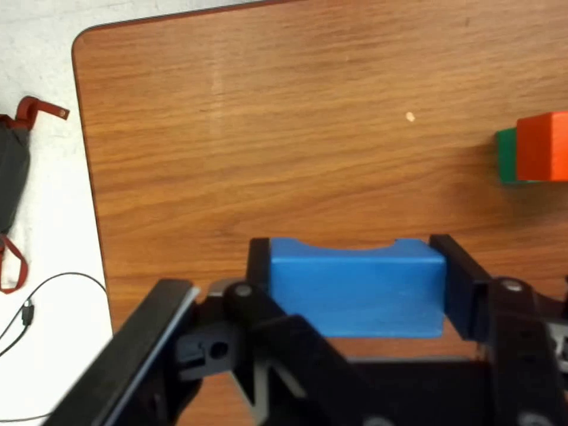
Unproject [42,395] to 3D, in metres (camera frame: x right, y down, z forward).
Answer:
(-0.594, 0.450, 1.065)

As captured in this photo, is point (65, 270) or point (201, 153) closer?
point (201, 153)

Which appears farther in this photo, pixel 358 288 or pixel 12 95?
pixel 12 95

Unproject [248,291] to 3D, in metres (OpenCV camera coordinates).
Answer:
(-0.010, 0.022, 0.121)

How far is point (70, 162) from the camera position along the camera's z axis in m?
1.007

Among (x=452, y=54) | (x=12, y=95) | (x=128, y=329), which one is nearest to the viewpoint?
(x=128, y=329)

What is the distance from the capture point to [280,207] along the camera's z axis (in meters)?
0.251

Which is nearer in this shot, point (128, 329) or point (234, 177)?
point (128, 329)

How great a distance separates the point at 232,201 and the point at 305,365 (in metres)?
0.174

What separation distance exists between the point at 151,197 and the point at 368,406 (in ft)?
0.680

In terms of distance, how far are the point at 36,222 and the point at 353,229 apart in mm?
992

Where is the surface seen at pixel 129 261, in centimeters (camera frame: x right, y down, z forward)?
(-9.2, 2.9, 25.7)

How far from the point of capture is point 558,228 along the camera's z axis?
245 mm

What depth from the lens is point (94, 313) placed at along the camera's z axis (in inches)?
40.89

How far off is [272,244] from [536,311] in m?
0.083

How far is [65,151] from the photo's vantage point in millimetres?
1006

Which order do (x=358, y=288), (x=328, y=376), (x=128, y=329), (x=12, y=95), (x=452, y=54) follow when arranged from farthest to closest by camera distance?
(x=12, y=95), (x=452, y=54), (x=358, y=288), (x=128, y=329), (x=328, y=376)

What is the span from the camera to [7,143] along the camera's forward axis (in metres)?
0.950

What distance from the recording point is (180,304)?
112mm

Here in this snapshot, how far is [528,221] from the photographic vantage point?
0.245 metres

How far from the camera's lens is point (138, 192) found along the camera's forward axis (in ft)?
0.832

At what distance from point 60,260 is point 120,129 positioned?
905 millimetres

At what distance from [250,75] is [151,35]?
2.40 inches
